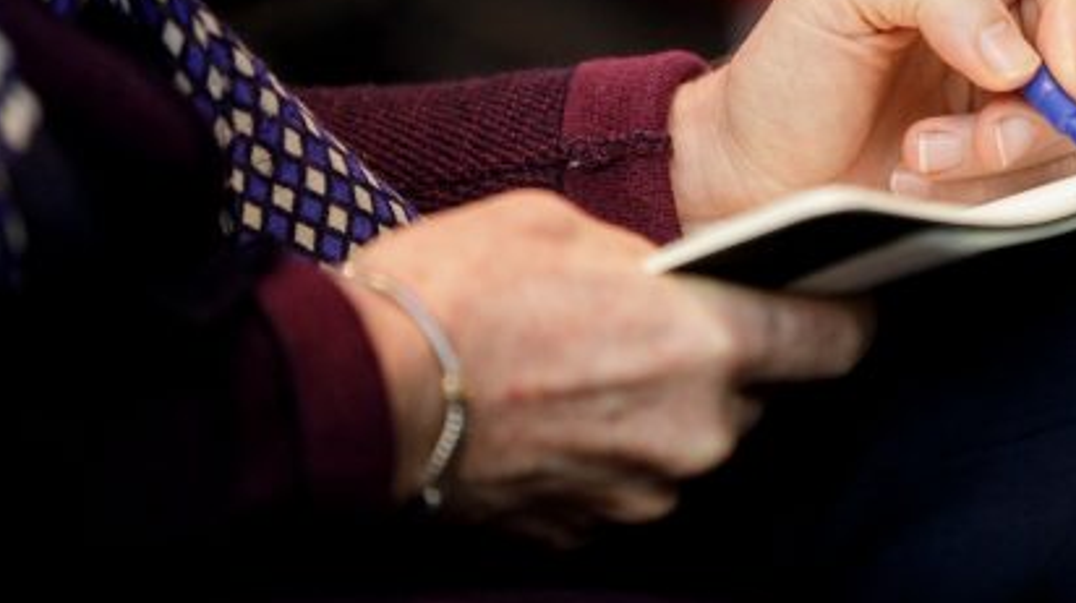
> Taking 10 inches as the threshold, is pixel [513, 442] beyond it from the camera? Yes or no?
yes
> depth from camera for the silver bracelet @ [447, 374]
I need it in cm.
It's roughly 66.5 centimetres from the lens.
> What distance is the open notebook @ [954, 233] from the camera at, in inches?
About 26.2 inches.
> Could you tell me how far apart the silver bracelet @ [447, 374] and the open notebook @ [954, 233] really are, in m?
Best guess: 0.121 metres.
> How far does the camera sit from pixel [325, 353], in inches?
Depth: 25.2 inches.
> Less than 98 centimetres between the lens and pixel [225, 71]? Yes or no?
yes
